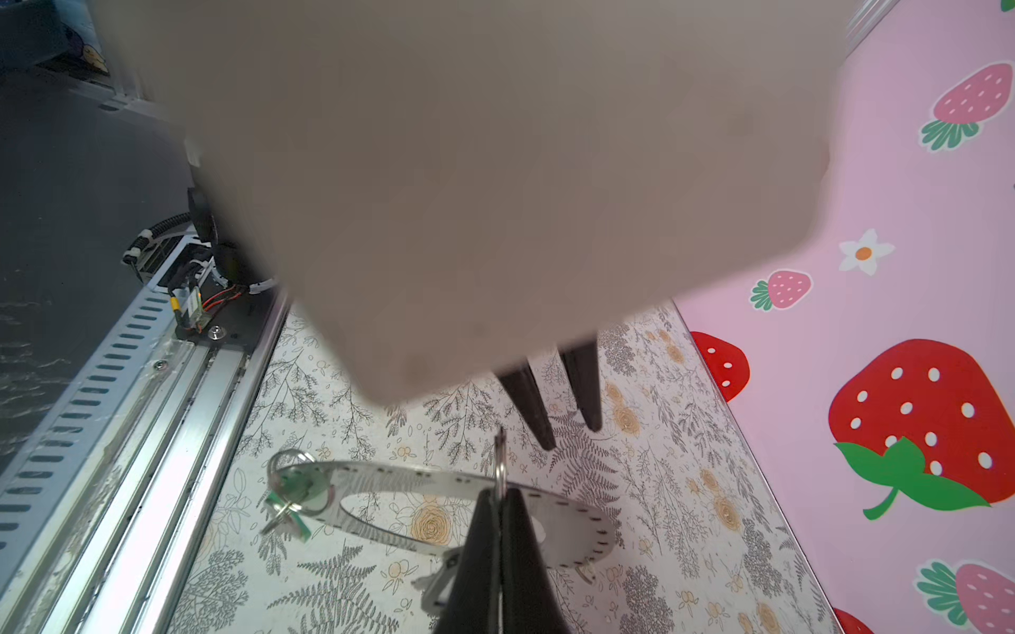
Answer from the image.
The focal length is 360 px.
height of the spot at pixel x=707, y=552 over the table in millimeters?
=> 0 mm
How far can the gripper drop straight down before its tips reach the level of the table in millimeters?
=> 288 mm
